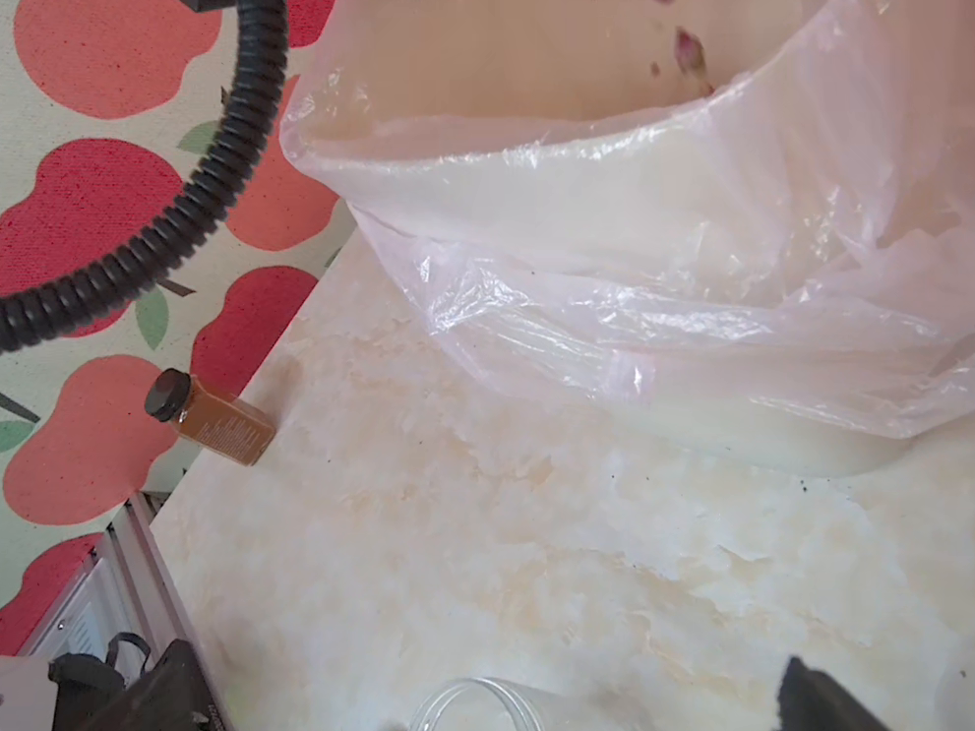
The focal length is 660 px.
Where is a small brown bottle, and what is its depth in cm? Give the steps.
Position in the image: (209, 431)
Edge pixels: (151, 387), (266, 446)
Size in the image = √((266 − 151)² + (446 − 387)²) = 129 px
True size ≈ 11.2 cm
Depth = focal length × true size ÷ size in the image = 660 × 11.2 ÷ 129 = 57.3 cm
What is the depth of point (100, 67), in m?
0.579
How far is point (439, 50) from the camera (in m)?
0.279
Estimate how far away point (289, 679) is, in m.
0.483
